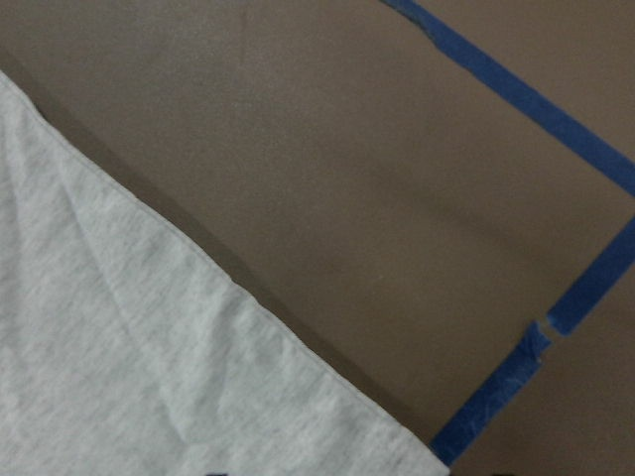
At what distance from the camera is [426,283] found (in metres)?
0.169

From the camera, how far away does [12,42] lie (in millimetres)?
213

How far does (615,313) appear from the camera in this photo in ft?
0.520

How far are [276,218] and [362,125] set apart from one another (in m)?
0.050

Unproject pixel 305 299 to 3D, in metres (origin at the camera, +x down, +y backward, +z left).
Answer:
(0.024, -0.175, 0.005)

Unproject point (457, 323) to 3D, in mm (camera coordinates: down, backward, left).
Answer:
(31, -165, -50)

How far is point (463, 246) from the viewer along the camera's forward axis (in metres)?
0.169

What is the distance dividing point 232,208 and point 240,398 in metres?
0.073

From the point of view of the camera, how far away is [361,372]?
6.59 inches

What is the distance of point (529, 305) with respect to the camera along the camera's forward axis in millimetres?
163

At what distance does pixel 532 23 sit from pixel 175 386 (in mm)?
198

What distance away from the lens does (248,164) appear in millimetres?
186

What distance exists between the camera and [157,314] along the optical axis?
0.594ft

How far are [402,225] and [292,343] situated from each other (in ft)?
0.200

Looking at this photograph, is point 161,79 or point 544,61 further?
point 161,79

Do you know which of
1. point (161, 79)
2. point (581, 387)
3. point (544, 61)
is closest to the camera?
point (581, 387)

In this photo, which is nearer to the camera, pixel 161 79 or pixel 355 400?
pixel 355 400

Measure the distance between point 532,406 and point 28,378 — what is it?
0.631 feet

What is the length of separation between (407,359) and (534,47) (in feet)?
0.425

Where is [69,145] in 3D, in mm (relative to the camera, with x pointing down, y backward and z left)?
(-39, -197, 107)

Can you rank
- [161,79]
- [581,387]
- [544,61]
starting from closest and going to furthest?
[581,387]
[544,61]
[161,79]

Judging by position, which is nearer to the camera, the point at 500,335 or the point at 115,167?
the point at 500,335

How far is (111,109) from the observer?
0.654 ft
